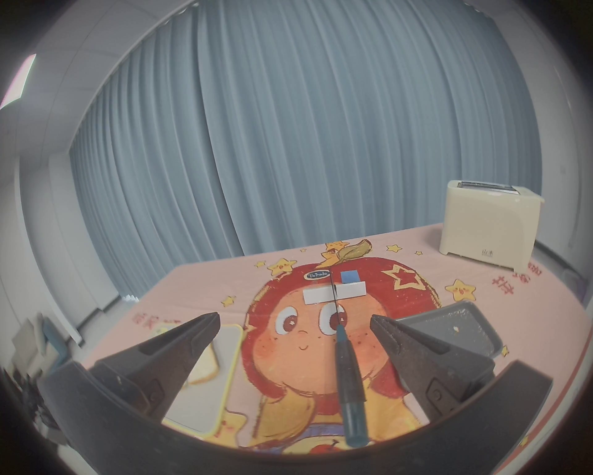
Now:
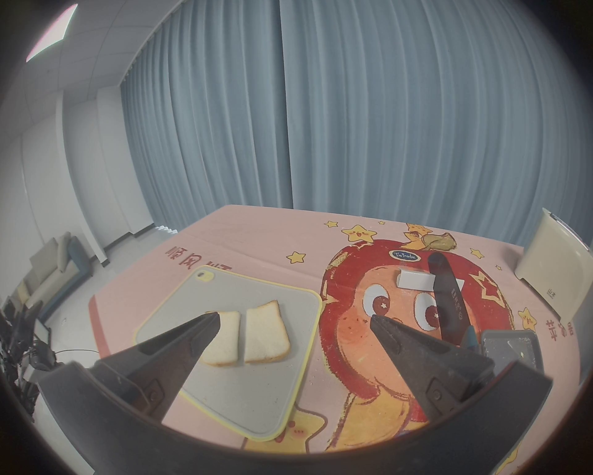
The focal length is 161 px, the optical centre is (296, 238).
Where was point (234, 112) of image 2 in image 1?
[172, 175]
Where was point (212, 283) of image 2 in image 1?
hidden
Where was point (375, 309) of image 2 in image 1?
[284, 327]
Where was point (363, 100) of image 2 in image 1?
[278, 142]
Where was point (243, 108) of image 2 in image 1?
[180, 170]
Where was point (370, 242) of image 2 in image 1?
[289, 271]
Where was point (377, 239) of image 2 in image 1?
[296, 266]
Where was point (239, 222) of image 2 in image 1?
[186, 280]
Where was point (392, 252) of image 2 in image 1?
[307, 275]
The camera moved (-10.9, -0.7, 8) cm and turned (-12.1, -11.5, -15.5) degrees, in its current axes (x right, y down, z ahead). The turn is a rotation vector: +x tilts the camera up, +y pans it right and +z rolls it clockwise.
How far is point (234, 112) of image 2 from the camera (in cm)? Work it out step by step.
In image 1: (172, 175)
Lens distortion: too large to triangulate
Depth ≈ 88.3 cm
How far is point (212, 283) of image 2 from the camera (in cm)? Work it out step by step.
In image 1: hidden, so can't triangulate
Depth ≈ 25.8 cm
